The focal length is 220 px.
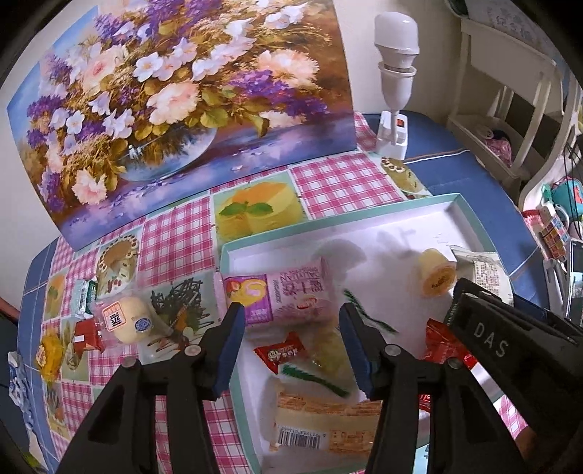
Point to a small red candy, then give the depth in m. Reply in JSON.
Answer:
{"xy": [278, 352], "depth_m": 0.173}

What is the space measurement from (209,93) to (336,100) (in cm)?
17.0

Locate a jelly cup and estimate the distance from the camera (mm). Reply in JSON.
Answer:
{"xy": [435, 274], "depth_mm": 167}

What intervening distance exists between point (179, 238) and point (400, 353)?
0.930 feet

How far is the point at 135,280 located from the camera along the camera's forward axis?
24.9cm

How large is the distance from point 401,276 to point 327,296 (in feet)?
0.279

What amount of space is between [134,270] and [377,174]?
36.7 centimetres

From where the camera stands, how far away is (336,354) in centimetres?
16.4

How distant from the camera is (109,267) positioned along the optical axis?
10.61 inches

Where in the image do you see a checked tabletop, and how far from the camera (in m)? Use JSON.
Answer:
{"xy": [175, 237], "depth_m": 0.275}

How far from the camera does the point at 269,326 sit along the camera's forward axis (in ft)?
0.552

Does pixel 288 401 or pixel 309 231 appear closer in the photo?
pixel 288 401

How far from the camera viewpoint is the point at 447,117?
14.79 inches

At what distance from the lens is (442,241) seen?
0.708 feet

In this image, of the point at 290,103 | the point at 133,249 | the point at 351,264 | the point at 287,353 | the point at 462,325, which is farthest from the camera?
the point at 133,249

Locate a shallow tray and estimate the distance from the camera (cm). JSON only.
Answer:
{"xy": [470, 222], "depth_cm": 20.4}

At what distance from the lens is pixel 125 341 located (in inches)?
7.19

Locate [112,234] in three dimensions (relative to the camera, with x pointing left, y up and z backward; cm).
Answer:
(32.0, 2.9, -30.8)

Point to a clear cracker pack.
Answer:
(329, 352)

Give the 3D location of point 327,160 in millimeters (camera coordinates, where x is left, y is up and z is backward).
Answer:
(-54, 133, -309)

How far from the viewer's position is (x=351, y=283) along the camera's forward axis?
209mm

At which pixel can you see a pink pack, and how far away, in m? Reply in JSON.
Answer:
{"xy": [282, 293], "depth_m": 0.173}

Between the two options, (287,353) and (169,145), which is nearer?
(287,353)
